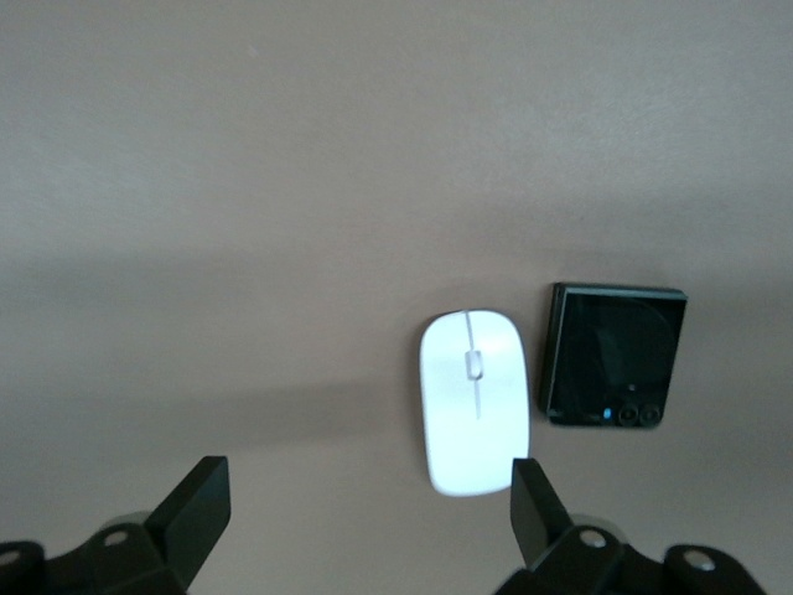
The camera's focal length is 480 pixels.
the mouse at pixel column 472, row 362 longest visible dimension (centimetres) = 11.0
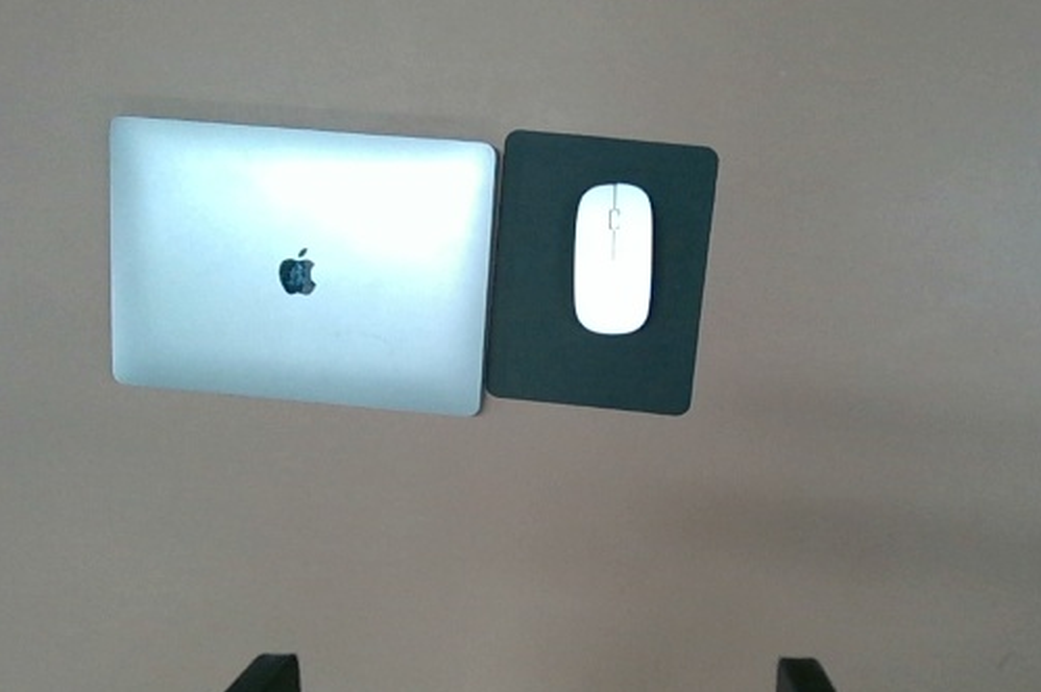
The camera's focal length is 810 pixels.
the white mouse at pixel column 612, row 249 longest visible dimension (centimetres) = 11.4
